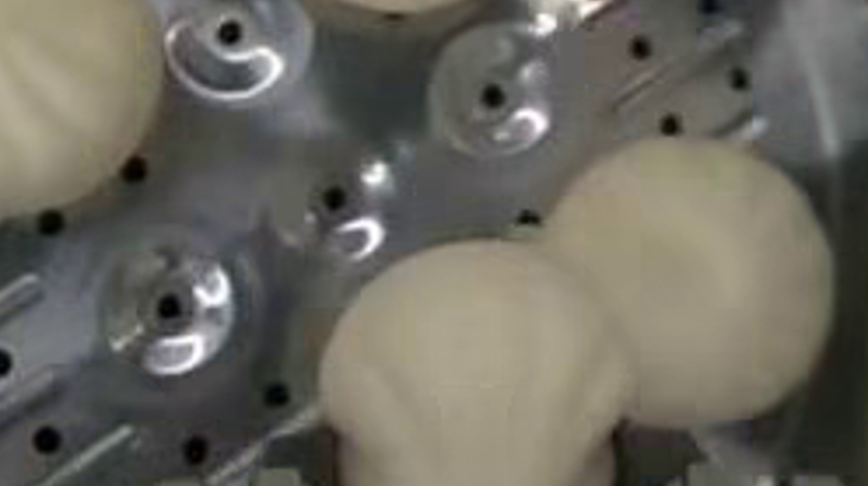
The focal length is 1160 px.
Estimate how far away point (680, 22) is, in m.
0.313
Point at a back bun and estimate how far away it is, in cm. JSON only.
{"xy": [705, 274], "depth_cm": 27.0}
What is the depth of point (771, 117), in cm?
30.5
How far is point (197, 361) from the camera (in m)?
0.293
